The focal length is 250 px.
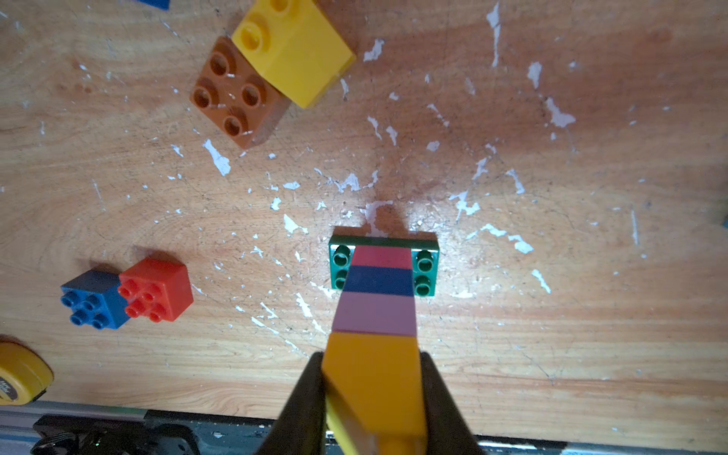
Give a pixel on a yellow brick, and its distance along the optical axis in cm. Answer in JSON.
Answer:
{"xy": [373, 385], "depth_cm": 7.6}

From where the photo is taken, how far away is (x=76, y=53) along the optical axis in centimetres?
13.2

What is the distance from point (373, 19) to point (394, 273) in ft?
0.354

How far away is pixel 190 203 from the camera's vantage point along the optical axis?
159 mm

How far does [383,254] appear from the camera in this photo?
0.140 meters

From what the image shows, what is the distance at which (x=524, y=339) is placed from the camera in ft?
0.554

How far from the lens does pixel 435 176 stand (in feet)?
0.442

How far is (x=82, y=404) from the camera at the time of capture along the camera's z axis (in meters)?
0.270

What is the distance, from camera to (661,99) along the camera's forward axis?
111 millimetres

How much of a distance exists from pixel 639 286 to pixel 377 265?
151mm

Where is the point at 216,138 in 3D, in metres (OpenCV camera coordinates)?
(-0.084, -0.043, 0.141)

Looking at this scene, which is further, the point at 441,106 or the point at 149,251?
the point at 149,251

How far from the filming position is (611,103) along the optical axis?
0.113m

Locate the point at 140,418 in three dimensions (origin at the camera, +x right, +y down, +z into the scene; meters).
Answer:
(-0.240, 0.197, 0.269)

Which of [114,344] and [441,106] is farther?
[114,344]

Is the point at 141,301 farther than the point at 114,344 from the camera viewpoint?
No

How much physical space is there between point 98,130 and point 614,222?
0.953 feet

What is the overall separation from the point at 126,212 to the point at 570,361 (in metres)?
0.311
